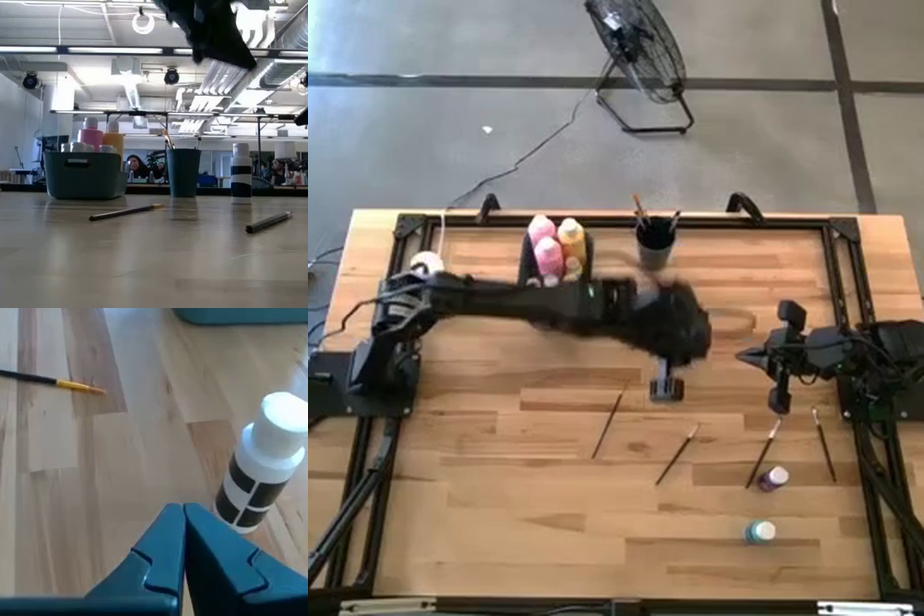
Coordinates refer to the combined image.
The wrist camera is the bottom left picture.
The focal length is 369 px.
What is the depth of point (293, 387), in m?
0.342
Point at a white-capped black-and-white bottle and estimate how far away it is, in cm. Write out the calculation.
Location: (266, 470)
Edge pixels: (237, 443), (290, 478)
Span in pixels = √((290 − 237)² + (478 − 443)²) = 64 px
Physical span ≈ 3.3 cm
Depth = focal length × physical span ÷ span in pixels = 369 × 3.3 ÷ 64 = 19.0 cm
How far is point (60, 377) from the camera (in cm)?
32.2
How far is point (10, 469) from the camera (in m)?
0.258
